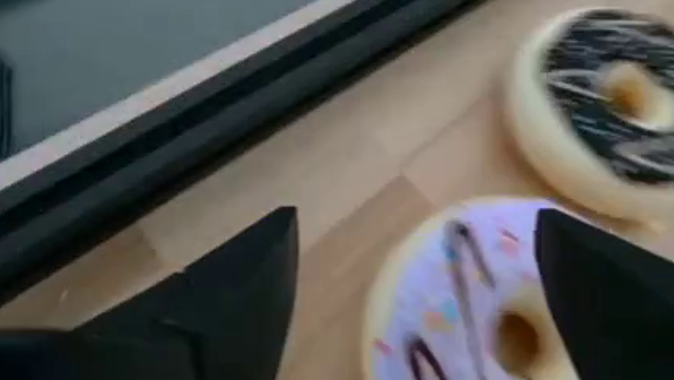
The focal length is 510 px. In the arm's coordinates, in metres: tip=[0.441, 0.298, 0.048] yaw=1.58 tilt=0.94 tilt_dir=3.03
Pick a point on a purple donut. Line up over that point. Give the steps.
Purple donut: at (488, 317)
Spot straight below the gripper: (405, 264)
Gap right in the image ≈ 0.020 m
Gap up in the image ≈ -0.011 m
Image right, in the arm's axes = (cos(yaw), sin(yaw)) = (cos(1.58), sin(1.58)) = (-0.009, 1.000)
Image up, in the arm's axes = (-sin(yaw), cos(yaw)) = (-1.000, -0.009)
Move = gap right * image right + gap up * image up = 0.020 * (-0.009, 1.000) + (-0.011) * (-1.000, -0.009) = (0.011, 0.020) m
Target = tip + move = (0.441, 0.298) + (0.011, 0.020) = (0.452, 0.318) m
Distance to move = sqrt(0.011^2 + 0.020^2) = 0.023 m
Lined up before moving (within 0.02 m)? 0.023 >= 0.02, so no
